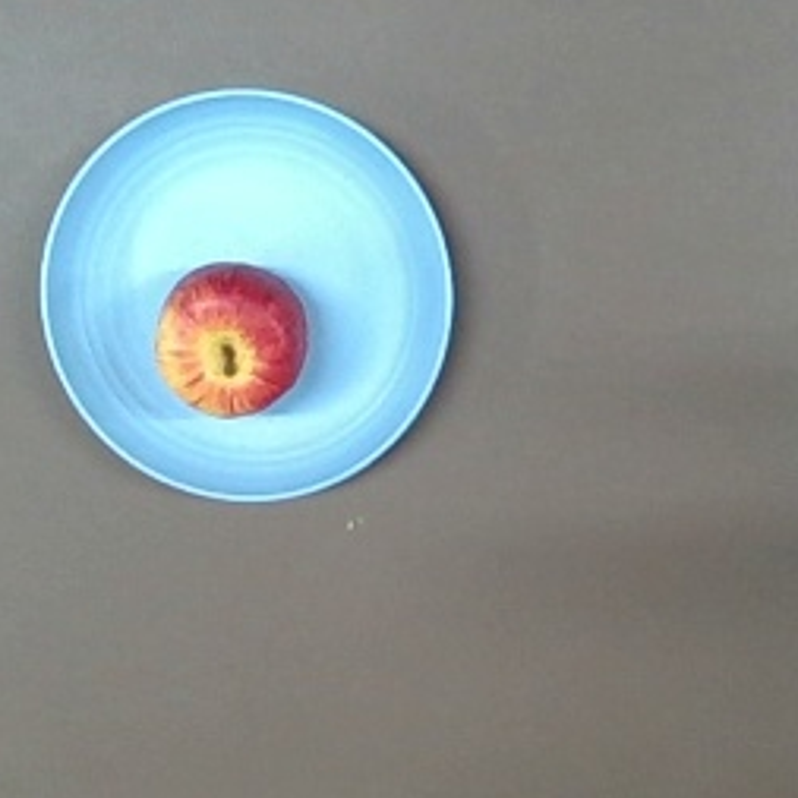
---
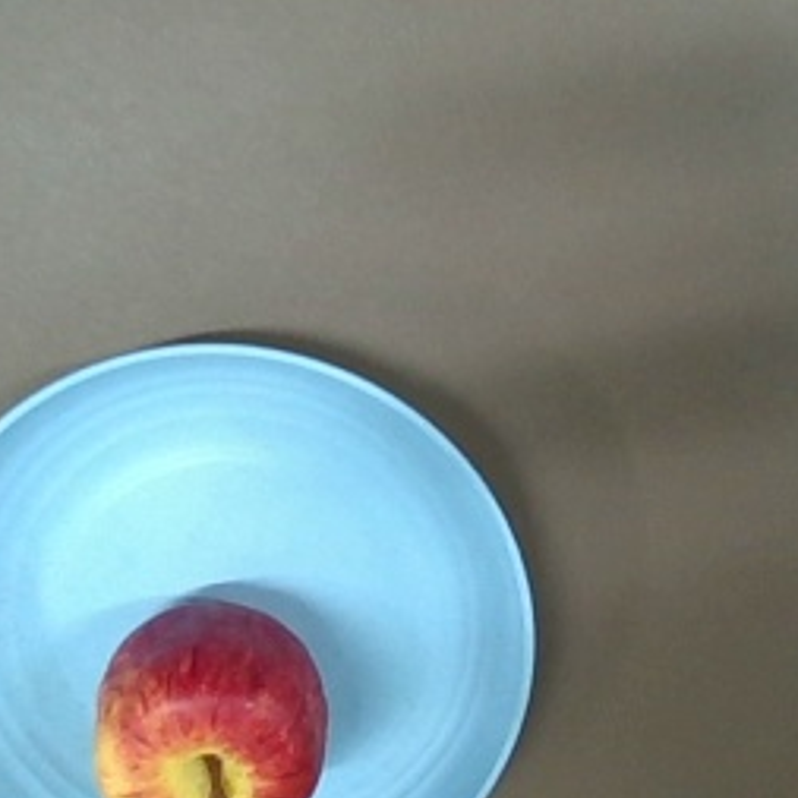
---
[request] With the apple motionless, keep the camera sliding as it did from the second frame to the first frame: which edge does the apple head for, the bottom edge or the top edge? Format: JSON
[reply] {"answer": "the top edge"}
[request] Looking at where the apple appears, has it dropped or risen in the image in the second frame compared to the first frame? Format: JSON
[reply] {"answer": "dropped"}
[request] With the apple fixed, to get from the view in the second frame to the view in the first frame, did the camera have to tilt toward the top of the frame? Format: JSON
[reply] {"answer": "no"}
